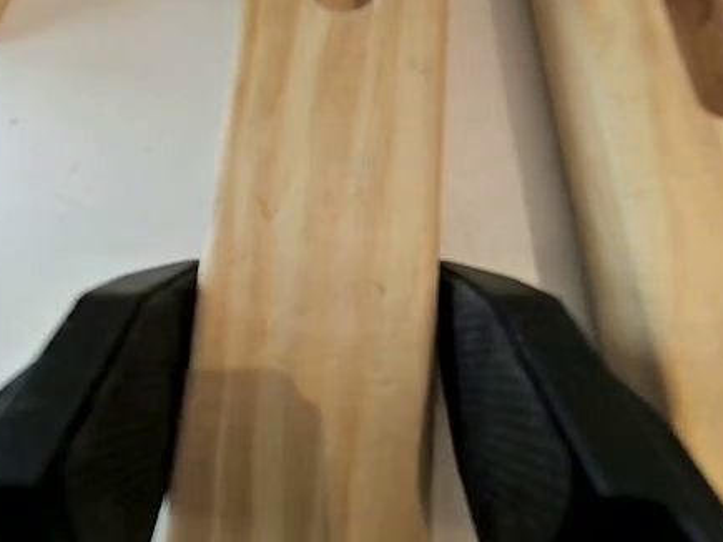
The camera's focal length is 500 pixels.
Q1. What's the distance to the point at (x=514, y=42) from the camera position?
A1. 11.1 centimeters or so.

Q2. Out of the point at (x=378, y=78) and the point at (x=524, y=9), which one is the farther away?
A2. The point at (x=524, y=9) sits farther back.

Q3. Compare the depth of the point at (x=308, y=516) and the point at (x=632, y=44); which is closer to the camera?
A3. The nearer one is the point at (x=308, y=516).

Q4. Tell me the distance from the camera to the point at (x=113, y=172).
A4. It's roughly 10.3 centimeters from the lens.

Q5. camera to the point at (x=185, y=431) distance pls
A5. Looks like 7.8 centimeters.

